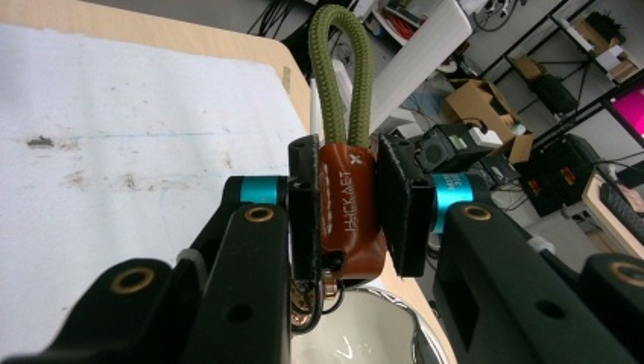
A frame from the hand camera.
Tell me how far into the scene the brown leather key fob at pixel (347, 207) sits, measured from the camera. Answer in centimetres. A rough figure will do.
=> 10 centimetres
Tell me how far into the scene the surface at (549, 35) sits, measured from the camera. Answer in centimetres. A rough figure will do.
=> 286 centimetres
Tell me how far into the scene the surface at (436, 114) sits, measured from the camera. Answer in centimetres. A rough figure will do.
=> 255 centimetres
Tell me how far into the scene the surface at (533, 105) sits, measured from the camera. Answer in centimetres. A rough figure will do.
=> 294 centimetres
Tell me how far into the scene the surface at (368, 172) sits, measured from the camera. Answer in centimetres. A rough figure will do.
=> 11 centimetres
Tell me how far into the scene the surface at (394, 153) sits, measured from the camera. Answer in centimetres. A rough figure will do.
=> 10 centimetres
